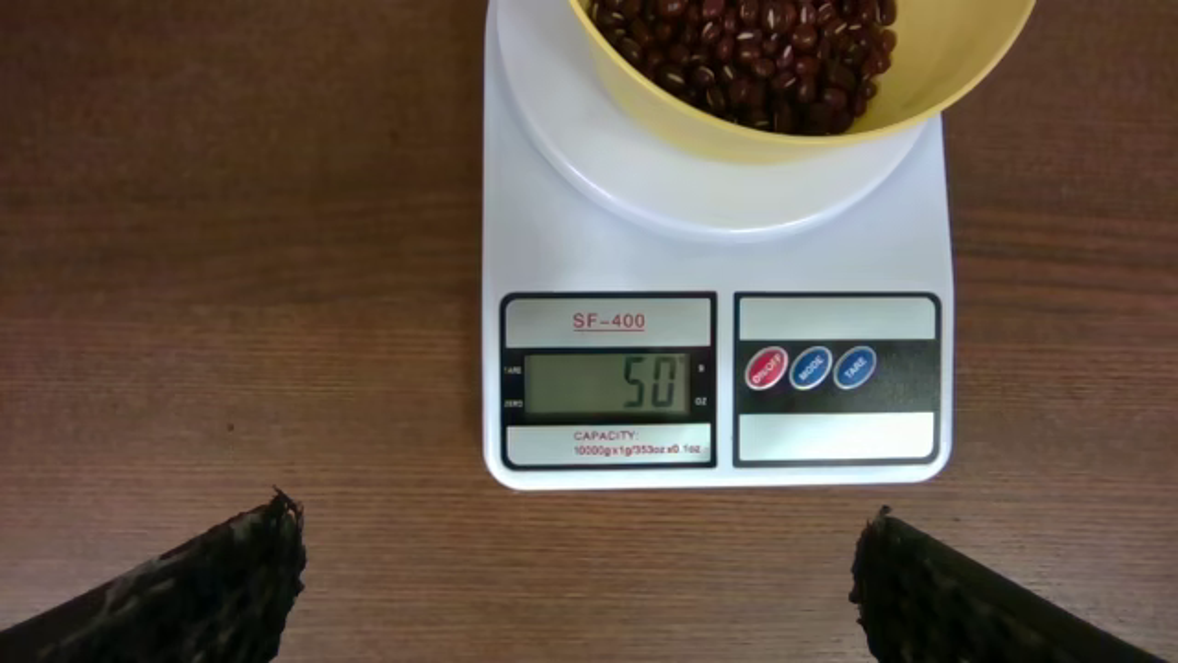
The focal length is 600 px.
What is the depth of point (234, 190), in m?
0.210
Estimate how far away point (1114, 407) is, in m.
0.214
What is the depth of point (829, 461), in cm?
19.3
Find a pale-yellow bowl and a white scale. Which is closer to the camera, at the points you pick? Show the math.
Pale-yellow bowl: pixel (792, 144), depth ~ 13.2 cm
White scale: pixel (525, 185), depth ~ 19.0 cm
Compare the depths: 13.2 < 19.0
Closer: pale-yellow bowl
